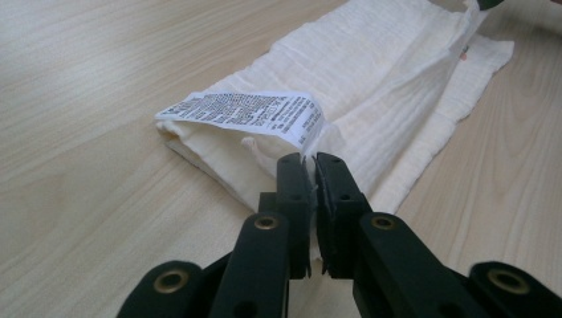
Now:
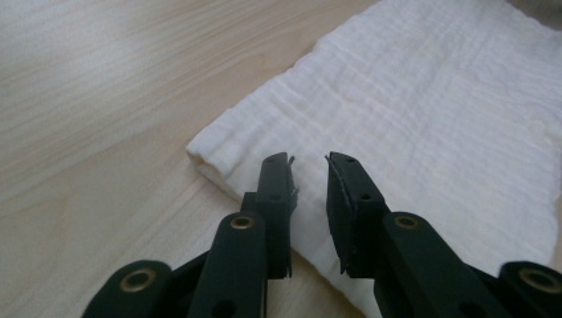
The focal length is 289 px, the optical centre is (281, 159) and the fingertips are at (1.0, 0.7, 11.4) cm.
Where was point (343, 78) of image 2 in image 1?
[291, 72]
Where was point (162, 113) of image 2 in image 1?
[143, 108]
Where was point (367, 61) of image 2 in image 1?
[312, 59]
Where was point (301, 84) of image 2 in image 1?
[254, 76]
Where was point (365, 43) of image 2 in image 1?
[312, 44]
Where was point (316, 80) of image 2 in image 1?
[267, 73]
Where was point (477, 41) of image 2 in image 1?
[416, 43]
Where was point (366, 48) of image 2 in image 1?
[312, 48]
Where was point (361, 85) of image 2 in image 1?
[305, 77]
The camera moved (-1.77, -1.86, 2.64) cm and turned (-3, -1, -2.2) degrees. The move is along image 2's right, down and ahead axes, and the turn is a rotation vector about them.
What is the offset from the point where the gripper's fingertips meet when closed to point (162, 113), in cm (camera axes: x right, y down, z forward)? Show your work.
In image 1: (143, 108)
Lens distortion: small
Without the rotation = (143, 108) rotated by (3, 1, 2.2) degrees = (150, 88)
Disparity in y = 88 - 113 = -25 px
Pixels from centre = 88 - 159 = -71 px
Depth = (focal length * move down - pixels from centre * move ahead) / disparity = (289 * (-1.86) - (-71) * 2.64) / (-25) = (-537.54 - (-187.44)) / (-25) = -350.1 / (-25) = 14.0 cm
Right of the camera = (x - centre x) * depth / focal length = (162 - 281) * 14.0 / 289 = -5.8 cm
Down from the camera = (y - centre y) * depth / focal length = (113 - 159) * 14.0 / 289 = -2.2 cm
Offset = (right, down, depth) - fingertips = (-5.8, -2.2, 14.0) - (1.0, 0.7, 11.4) = (-6.8, -2.9, 2.6) cm
Would closing now pinch that exact spot? no
